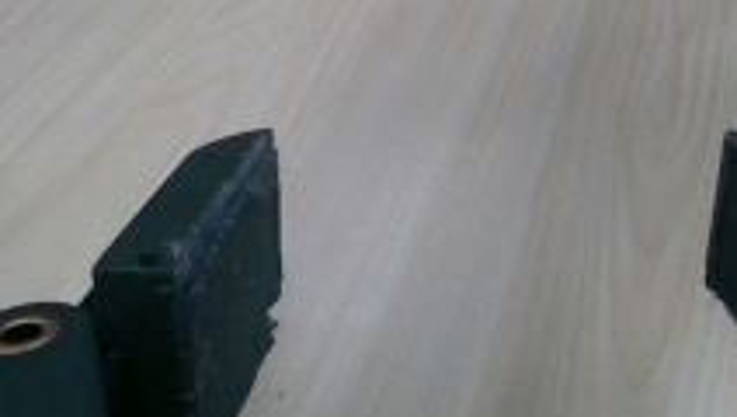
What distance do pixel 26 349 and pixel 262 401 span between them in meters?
0.139

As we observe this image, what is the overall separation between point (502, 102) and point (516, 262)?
70mm

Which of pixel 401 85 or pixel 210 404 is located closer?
pixel 210 404

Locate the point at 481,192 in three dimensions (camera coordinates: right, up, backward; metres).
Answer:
(0.036, 0.005, -0.237)

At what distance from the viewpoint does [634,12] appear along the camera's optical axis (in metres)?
0.288

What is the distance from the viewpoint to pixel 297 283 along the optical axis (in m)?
0.224

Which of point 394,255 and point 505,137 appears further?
point 505,137

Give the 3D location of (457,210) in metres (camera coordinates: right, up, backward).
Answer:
(0.028, 0.000, -0.234)

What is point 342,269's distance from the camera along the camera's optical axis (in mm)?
225

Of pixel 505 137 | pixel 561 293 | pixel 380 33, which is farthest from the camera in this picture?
pixel 380 33

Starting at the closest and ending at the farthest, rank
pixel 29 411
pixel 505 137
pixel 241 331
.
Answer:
pixel 29 411 < pixel 241 331 < pixel 505 137

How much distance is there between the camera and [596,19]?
28.8 centimetres

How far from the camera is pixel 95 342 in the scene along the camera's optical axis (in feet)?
0.224

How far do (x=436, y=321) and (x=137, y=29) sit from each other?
0.637 ft

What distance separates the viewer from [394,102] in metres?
0.270

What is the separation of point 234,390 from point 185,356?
1.5cm

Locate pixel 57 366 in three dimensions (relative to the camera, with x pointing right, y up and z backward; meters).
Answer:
(-0.025, -0.013, -0.065)

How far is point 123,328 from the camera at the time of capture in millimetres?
73

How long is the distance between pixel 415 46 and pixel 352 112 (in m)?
0.043

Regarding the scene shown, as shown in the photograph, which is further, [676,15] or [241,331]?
[676,15]

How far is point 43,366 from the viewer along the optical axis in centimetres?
6.5

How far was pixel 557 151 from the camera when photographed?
0.801ft

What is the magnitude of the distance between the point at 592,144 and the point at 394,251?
3.02 inches
